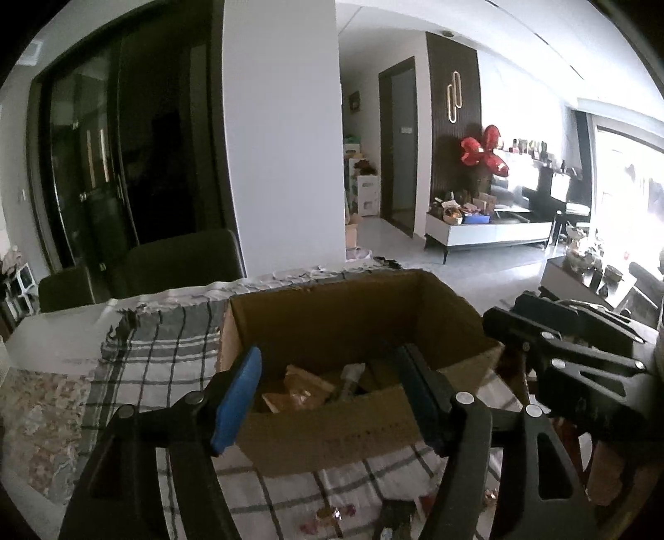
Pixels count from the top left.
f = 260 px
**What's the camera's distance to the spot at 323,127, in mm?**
1132

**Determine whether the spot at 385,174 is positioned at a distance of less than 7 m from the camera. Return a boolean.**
true

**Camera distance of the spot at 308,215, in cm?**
135.2

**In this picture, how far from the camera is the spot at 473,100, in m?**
1.787

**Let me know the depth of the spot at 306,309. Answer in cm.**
28.1

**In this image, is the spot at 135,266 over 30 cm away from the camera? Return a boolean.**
true

